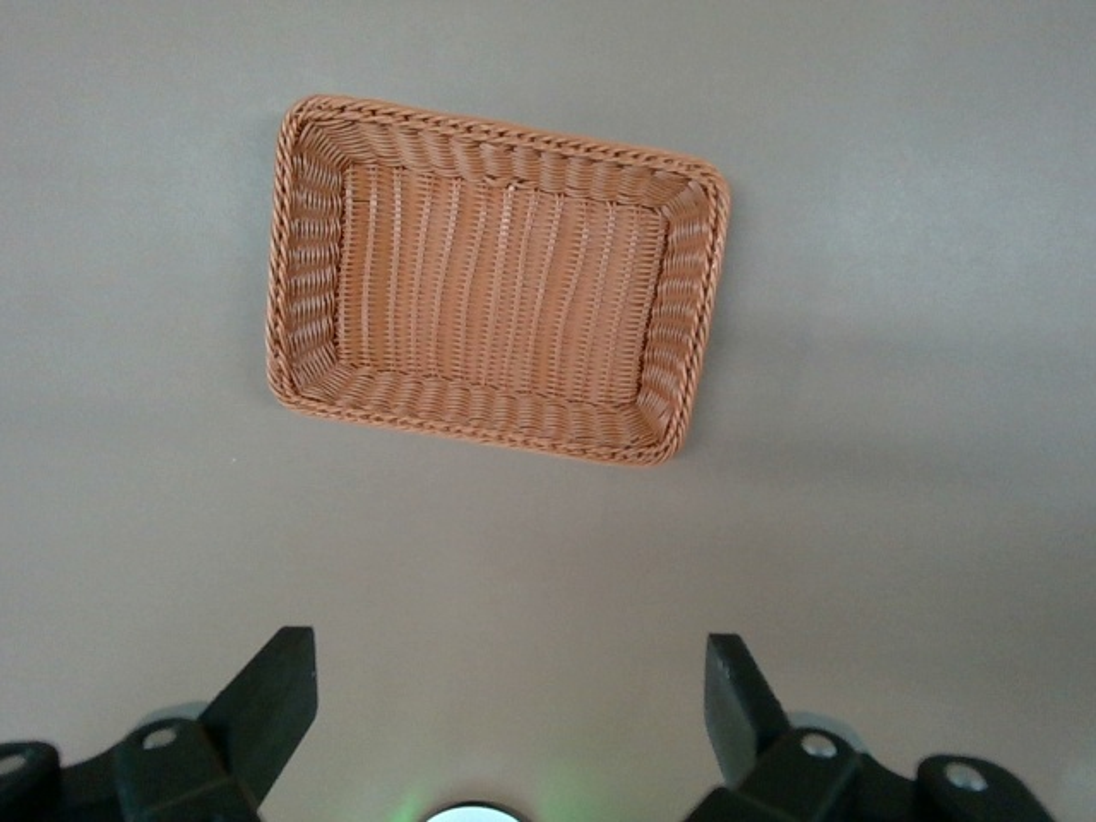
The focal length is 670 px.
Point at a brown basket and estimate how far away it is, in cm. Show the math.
Position in the image: (485, 281)
Endpoints: (272, 247), (709, 315)
Apparent size = √((709 − 272)² + (315 − 247)²) = 442 px
Physical size ≈ 34.2 cm
Distance = focal length × physical size / apparent size = 670 × 34.2 / 442 = 51.8 cm
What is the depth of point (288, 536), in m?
0.633
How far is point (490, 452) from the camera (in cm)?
61.4
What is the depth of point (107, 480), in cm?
62.0
